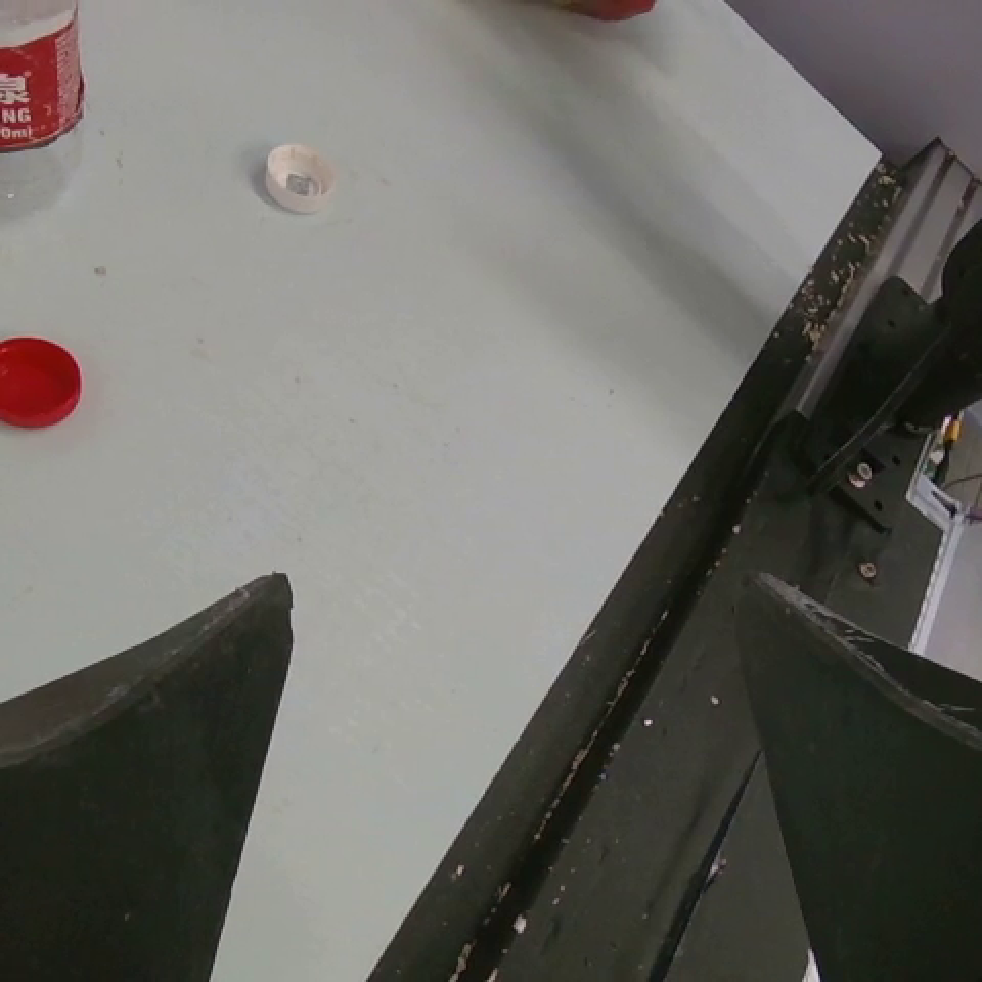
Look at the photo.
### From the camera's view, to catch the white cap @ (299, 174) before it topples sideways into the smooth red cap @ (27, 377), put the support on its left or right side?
Left.

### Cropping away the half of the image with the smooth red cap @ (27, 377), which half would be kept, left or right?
Right.

